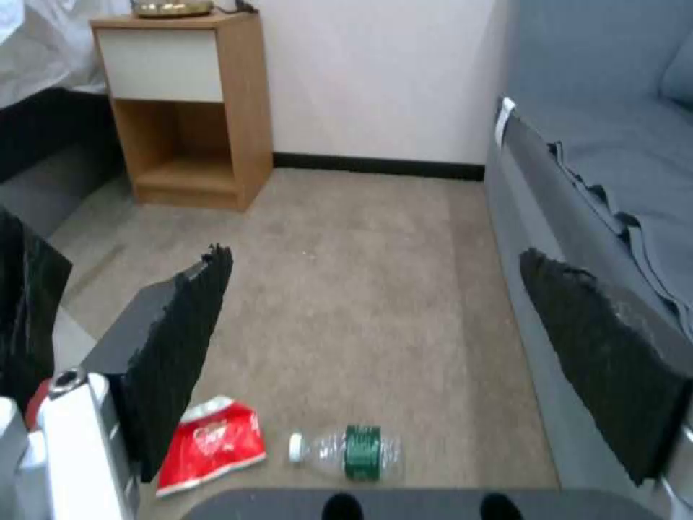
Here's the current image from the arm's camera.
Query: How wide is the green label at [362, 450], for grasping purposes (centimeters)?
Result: Around 5.4cm
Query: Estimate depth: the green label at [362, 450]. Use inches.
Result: Around 21.0in
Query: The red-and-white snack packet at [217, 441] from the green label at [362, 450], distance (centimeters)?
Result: Around 23.5cm
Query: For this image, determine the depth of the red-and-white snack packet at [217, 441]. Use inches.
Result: Around 22.3in
